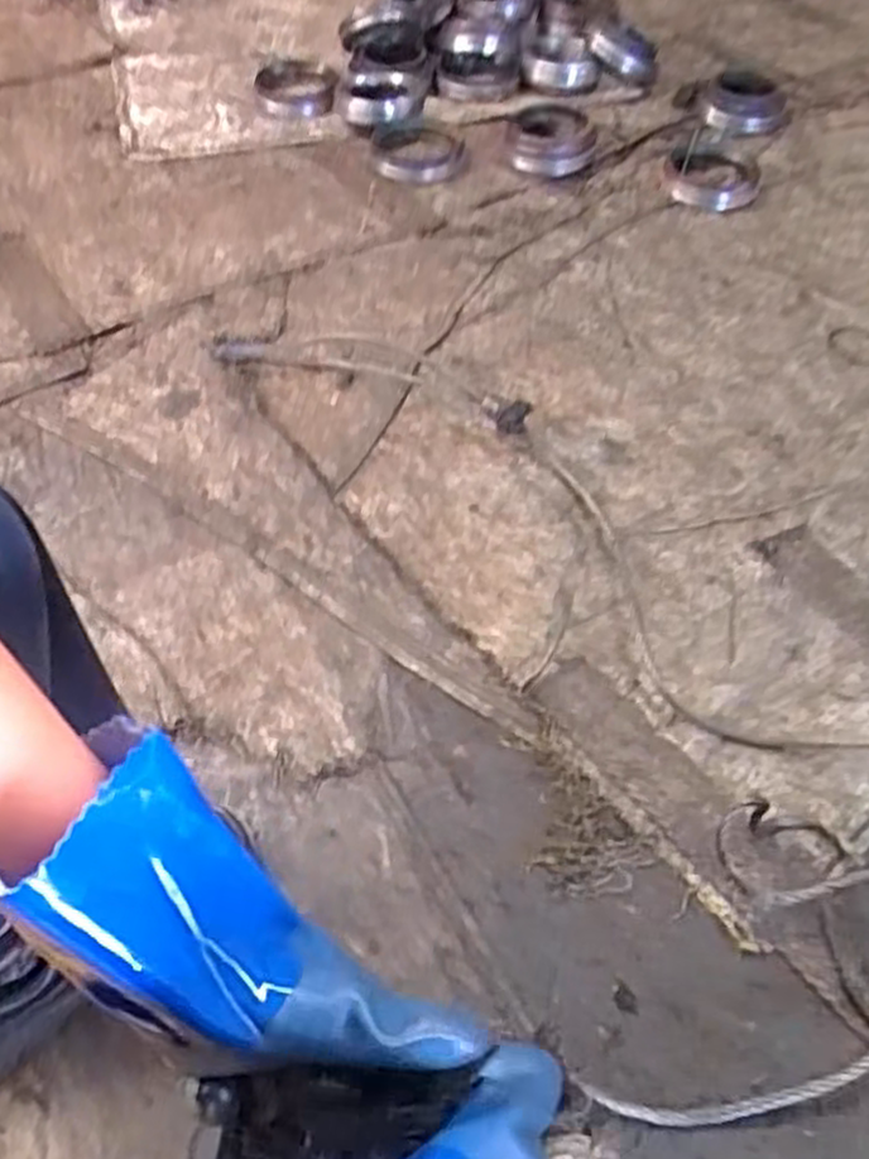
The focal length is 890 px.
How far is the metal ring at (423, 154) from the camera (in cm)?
150.3
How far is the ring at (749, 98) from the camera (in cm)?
153.6
